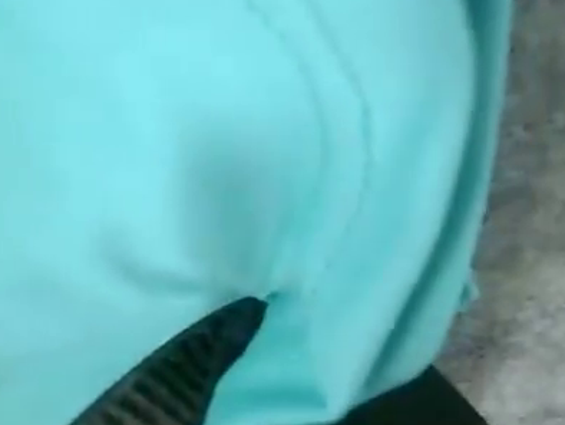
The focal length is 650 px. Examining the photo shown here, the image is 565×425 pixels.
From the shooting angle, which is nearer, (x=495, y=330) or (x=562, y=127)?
(x=562, y=127)

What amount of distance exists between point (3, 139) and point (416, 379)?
76 mm

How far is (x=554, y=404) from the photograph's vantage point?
0.414 feet

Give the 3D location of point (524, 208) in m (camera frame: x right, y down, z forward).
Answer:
(0.039, -0.001, 0.103)

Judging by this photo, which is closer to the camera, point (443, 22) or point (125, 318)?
point (443, 22)

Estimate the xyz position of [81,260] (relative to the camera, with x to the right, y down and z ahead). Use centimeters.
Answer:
(-3.4, 0.8, 11.4)

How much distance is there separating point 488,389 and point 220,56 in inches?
3.22

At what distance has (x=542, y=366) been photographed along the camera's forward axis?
12.1 cm

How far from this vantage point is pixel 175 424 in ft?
0.314

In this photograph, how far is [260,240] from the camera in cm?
10.8

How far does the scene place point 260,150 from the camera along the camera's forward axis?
0.099m

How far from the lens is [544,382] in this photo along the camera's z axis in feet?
0.404

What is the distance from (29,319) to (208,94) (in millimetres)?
59

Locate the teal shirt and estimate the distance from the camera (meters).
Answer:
(83, 108), 0.099 meters

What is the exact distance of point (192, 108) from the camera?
0.096 meters

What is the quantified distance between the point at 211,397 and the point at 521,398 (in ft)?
0.208

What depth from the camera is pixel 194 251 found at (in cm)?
10.9

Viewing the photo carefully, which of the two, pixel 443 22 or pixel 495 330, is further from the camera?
pixel 495 330
